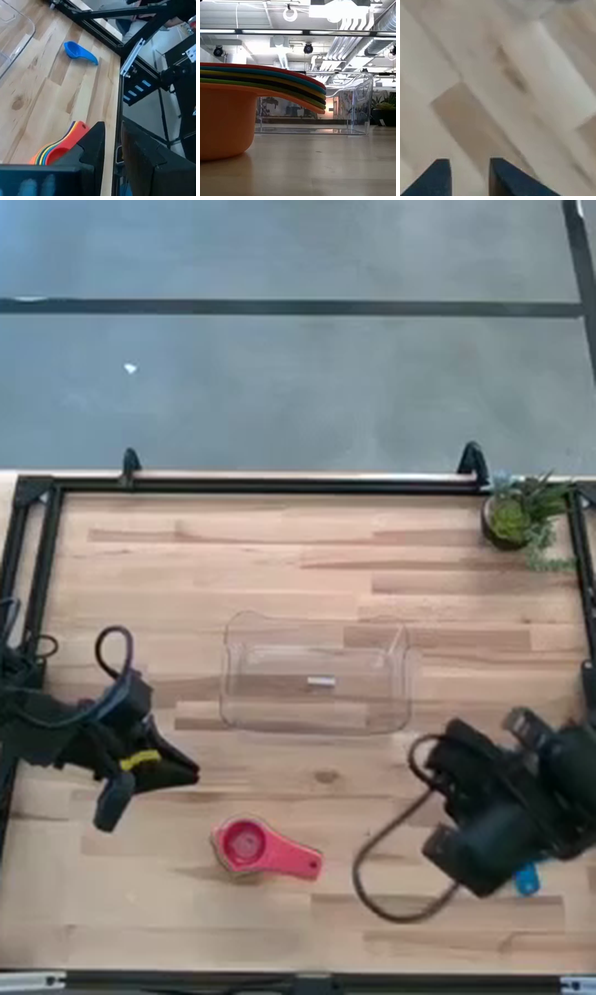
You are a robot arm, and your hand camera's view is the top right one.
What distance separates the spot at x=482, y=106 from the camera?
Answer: 13.6 in from the camera.
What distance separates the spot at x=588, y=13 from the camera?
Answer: 14.2 in from the camera.
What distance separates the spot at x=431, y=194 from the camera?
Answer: 3.0 in from the camera.
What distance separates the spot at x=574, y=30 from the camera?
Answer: 14.1 in from the camera.
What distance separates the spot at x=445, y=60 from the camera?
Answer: 13.4 in from the camera.
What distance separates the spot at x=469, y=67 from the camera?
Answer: 13.6 in from the camera.
